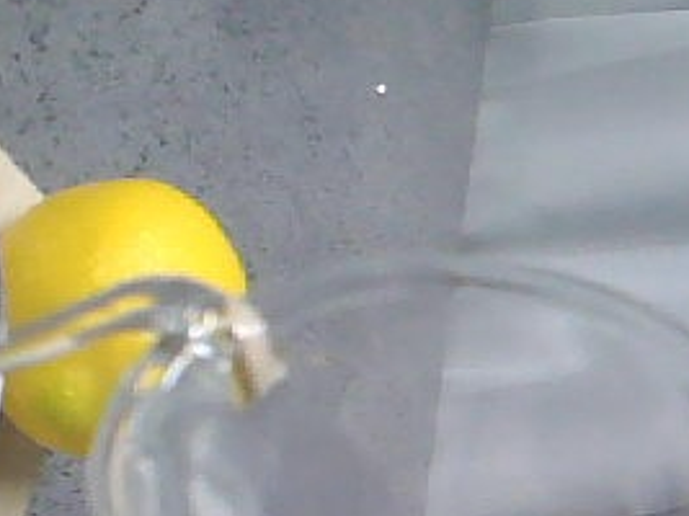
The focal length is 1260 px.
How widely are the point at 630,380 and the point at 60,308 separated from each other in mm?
157

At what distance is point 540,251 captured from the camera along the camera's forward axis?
76.9cm

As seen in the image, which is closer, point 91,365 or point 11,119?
point 91,365

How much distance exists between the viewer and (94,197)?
32.2cm

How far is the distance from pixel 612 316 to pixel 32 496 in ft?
0.73

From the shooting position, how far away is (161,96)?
46.6 centimetres

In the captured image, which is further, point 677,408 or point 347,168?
point 347,168

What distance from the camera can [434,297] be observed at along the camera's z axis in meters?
0.19

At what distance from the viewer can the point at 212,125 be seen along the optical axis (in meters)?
0.50

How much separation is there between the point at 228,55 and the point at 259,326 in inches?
16.66

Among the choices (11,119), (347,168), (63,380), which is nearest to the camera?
(63,380)

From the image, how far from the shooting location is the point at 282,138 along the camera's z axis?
555 mm

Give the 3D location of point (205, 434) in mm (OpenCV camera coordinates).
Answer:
(-11, 14, 103)

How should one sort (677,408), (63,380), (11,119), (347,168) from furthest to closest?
(347,168)
(11,119)
(63,380)
(677,408)

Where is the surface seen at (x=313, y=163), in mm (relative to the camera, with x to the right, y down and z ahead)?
(-14, -43, 584)

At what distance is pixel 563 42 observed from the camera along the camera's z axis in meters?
0.82

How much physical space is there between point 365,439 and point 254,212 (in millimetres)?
391

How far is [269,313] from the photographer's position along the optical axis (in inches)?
4.14

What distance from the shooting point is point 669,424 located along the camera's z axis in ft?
0.55

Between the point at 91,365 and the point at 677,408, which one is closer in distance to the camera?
the point at 677,408

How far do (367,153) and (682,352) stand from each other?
471 mm

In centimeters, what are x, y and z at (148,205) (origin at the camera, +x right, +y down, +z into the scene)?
(-4.9, -1.3, 32.2)
